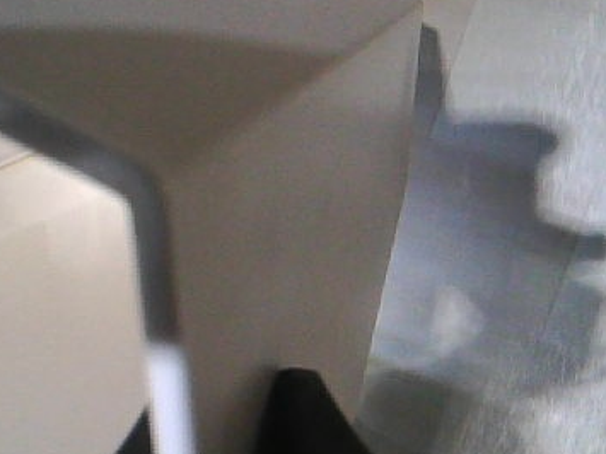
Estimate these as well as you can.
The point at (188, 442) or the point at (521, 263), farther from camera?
point at (521, 263)
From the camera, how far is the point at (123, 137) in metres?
0.070
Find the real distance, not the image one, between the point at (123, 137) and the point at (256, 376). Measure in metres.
0.043
